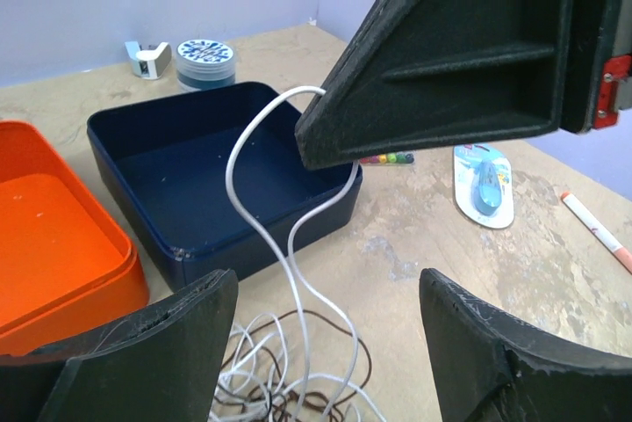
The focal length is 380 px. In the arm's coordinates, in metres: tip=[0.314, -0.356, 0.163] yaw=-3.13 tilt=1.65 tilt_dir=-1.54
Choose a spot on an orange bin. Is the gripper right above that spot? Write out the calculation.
Orange bin: pixel (57, 281)
Where the gripper would land: (294, 414)
Error right in the image: about -0.182 m
Error up in the image: about 0.075 m
Image right, in the arm's axes = (cos(yaw), sin(yaw)) = (cos(-3.13), sin(-3.13)) = (-1.000, -0.012)
Image up, in the arm's axes = (-sin(yaw), cos(yaw)) = (0.012, -1.000)
Move = error right * image right + error up * image up = -0.182 * (-1.000, -0.012) + 0.075 * (0.012, -1.000) = (0.183, -0.073) m
Target = tip + move = (0.314, -0.356) + (0.183, -0.073) = (0.497, -0.429) m
Distance to move = sqrt(0.183^2 + (-0.073)^2) = 0.197 m
Lined up (within 0.02 m)? 0.197 >= 0.02, so no
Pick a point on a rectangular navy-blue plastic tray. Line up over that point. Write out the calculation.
Rectangular navy-blue plastic tray: pixel (163, 140)
Where the gripper would land: (294, 414)
Error right in the image: about -0.162 m
Error up in the image: about 0.245 m
Image right, in the arm's axes = (cos(yaw), sin(yaw)) = (cos(-3.13), sin(-3.13)) = (-1.000, -0.012)
Image up, in the arm's axes = (-sin(yaw), cos(yaw)) = (0.012, -1.000)
Move = error right * image right + error up * image up = -0.162 * (-1.000, -0.012) + 0.245 * (0.012, -1.000) = (0.165, -0.243) m
Target = tip + move = (0.314, -0.356) + (0.165, -0.243) = (0.479, -0.599) m
Distance to move = sqrt(0.165^2 + (-0.243)^2) = 0.294 m
Lined up before the move (within 0.02 m)? 0.294 >= 0.02, so no
